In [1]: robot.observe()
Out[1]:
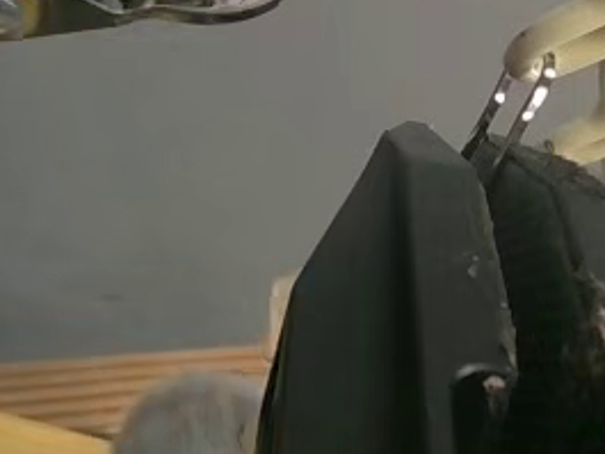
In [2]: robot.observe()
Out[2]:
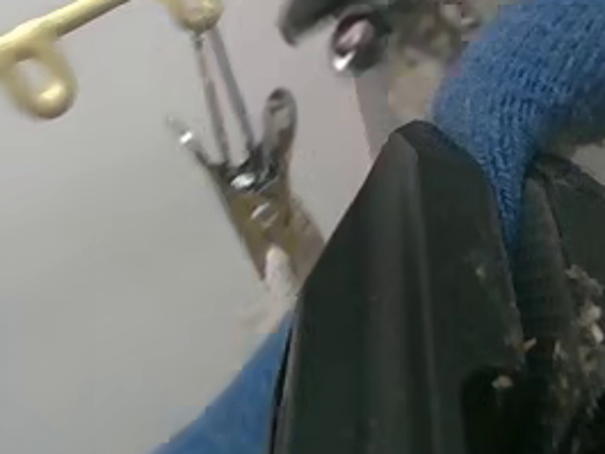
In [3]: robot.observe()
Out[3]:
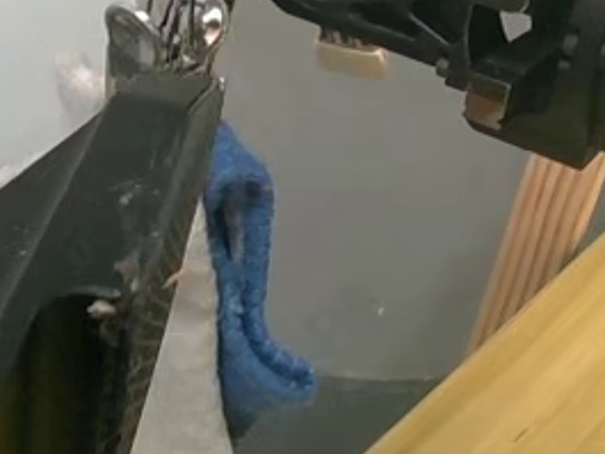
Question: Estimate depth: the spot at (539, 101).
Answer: around 16.7 centimeters

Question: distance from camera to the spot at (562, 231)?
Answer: around 66.4 centimeters

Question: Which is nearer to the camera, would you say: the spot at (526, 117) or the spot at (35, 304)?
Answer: the spot at (35, 304)

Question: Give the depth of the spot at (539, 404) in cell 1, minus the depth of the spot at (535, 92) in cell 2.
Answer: -2.5 centimeters

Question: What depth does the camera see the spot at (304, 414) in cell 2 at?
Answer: around 6.7 centimeters

